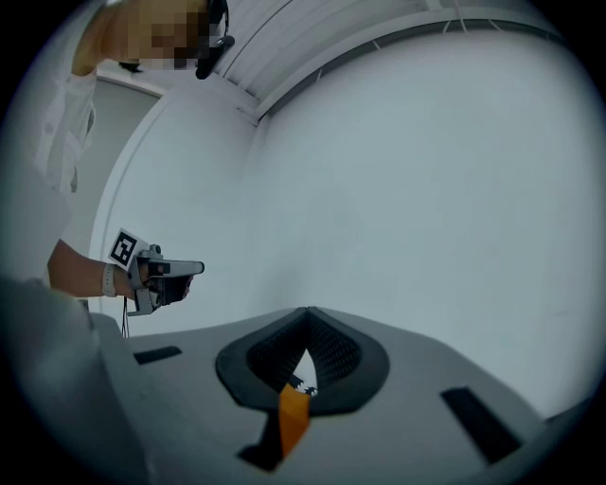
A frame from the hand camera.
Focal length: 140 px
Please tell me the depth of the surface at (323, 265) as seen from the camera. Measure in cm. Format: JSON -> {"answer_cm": 53.2}
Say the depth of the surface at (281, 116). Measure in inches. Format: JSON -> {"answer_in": 45.4}
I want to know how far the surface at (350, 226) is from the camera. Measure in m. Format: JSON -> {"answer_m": 0.493}
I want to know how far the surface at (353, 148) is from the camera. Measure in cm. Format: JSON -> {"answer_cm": 54.5}
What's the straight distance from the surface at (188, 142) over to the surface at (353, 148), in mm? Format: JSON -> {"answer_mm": 1278}
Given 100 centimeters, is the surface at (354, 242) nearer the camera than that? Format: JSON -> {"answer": true}
